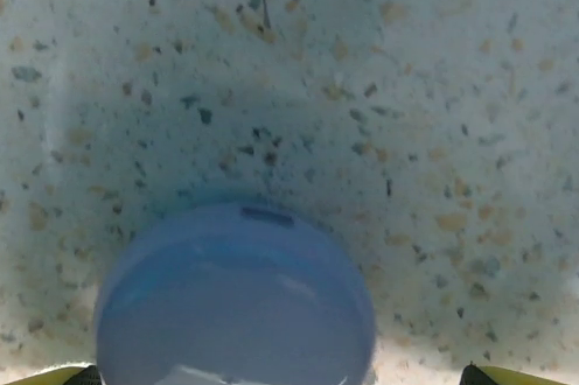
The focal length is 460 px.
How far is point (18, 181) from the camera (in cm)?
8.1
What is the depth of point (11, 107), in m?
0.07
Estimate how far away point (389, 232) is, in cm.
8.4
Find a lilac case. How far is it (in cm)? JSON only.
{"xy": [236, 327], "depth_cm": 7.8}
